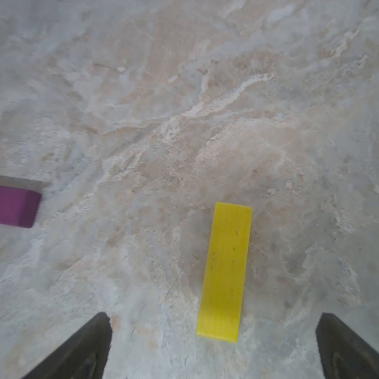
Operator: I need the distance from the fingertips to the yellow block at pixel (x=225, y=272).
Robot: 5.9 cm.
